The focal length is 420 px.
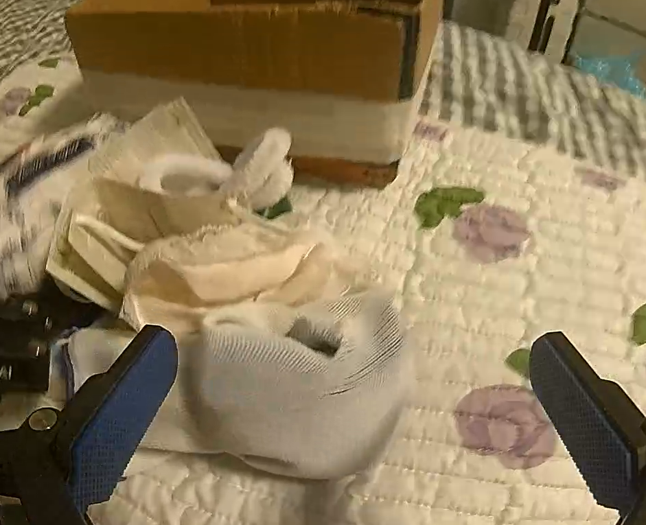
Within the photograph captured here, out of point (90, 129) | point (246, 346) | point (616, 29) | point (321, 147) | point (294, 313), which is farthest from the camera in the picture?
point (616, 29)

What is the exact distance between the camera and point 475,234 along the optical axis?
0.233m

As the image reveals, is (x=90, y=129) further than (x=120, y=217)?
Yes

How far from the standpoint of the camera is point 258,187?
0.514ft

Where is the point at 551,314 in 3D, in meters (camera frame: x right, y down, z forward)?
(0.119, 0.030, 0.199)

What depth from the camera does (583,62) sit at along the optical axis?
1169 millimetres

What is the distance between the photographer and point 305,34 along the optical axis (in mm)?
171

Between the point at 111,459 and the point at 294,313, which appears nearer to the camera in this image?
the point at 111,459

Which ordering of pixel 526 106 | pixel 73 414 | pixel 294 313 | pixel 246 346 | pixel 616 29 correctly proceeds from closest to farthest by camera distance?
pixel 73 414 < pixel 246 346 < pixel 294 313 < pixel 526 106 < pixel 616 29

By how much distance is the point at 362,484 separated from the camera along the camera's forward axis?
153mm

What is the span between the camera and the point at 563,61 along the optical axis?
1.351 meters

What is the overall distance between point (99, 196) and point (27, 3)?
673 mm

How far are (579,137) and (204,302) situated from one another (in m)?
0.322

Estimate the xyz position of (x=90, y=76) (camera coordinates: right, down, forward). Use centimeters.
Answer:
(-15.1, -11.2, 22.3)

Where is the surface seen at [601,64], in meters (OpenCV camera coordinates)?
(0.946, -0.650, 1.093)

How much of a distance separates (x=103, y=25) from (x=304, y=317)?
19.6cm

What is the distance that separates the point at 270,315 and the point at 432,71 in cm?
28.2

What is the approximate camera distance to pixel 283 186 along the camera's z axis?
0.536 feet

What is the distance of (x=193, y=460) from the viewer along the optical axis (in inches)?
6.16

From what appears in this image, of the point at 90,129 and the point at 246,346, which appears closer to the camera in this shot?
the point at 246,346

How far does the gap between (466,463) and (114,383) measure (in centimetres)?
13.9

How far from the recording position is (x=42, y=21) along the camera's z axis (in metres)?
0.435

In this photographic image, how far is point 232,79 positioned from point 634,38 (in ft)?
5.757
